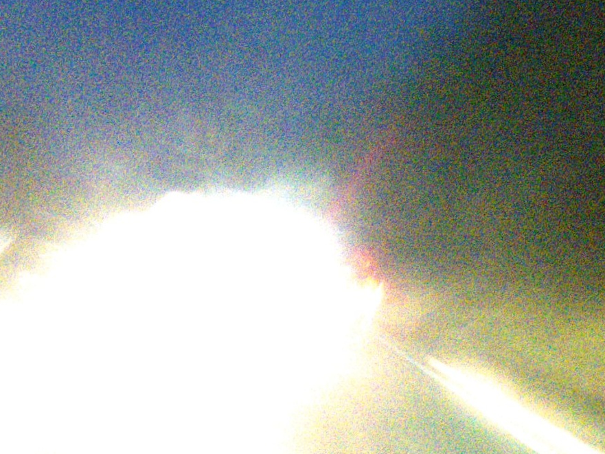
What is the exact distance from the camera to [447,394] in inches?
588

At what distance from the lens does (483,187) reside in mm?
43038

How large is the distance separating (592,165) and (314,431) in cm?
1722

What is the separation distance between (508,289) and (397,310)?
4.13 m

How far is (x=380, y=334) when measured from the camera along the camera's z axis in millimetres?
26893

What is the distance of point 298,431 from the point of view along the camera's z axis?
1111 centimetres

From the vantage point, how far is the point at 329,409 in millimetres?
13249

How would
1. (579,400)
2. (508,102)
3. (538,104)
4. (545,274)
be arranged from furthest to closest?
(508,102) → (538,104) → (545,274) → (579,400)

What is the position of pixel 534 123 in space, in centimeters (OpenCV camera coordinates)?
(683, -291, 3257)

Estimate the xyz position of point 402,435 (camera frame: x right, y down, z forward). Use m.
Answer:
(1.02, 2.03, 11.26)

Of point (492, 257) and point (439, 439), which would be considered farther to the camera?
point (492, 257)

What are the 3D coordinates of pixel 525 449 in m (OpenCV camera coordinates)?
(2.19, 2.08, 10.71)

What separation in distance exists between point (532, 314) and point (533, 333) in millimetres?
2420

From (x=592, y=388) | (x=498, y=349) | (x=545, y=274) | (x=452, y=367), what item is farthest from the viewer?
(x=545, y=274)

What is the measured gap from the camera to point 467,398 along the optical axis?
48.4 feet

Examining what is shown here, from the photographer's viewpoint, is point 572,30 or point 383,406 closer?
point 383,406

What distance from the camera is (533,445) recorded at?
10.6 metres

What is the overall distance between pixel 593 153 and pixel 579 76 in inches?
73.0

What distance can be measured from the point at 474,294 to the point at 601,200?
28.5 feet

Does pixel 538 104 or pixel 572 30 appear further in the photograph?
pixel 538 104

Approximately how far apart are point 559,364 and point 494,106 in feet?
64.0

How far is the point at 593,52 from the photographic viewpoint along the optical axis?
82.5 feet

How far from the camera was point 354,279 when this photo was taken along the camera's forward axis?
2692 centimetres
